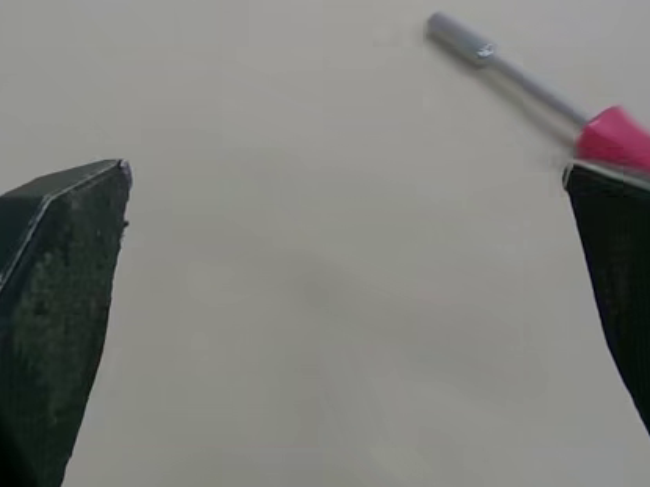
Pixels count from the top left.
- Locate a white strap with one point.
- no white strap visible
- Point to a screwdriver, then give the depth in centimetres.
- (x=636, y=146), 19.5 cm
